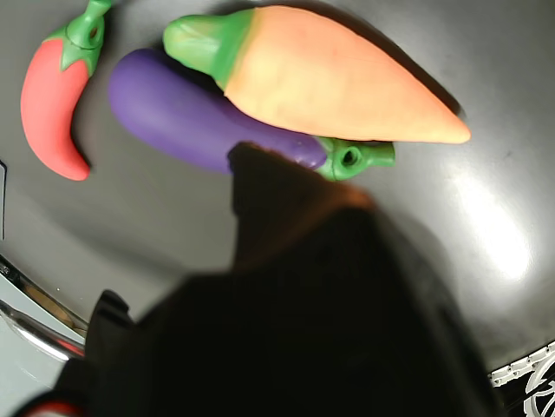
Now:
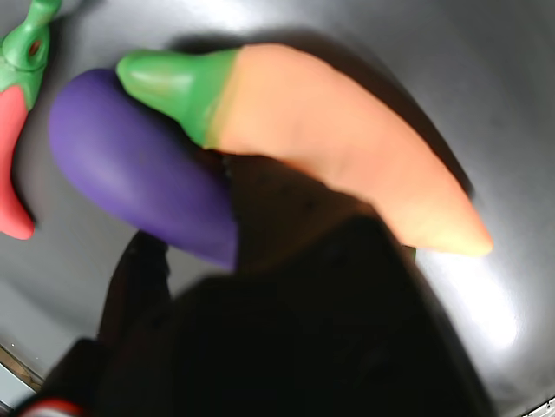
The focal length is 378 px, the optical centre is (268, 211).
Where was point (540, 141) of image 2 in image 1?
[511, 63]
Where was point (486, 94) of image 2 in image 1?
[459, 22]
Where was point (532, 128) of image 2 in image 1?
[502, 51]
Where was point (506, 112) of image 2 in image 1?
[477, 37]
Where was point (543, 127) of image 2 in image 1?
[512, 52]
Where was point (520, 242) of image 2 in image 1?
[503, 147]
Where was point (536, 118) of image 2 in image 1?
[505, 44]
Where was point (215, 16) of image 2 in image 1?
out of view
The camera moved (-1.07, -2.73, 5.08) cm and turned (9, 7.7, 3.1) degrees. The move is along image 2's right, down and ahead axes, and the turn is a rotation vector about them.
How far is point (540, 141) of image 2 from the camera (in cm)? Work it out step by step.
Match in image 1: (511, 63)
Lens distortion: too large to triangulate
Depth ≈ 10.9 cm
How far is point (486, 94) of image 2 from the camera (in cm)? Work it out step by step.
Match in image 1: (459, 22)
Lens distortion: too large to triangulate
Depth ≈ 10.3 cm
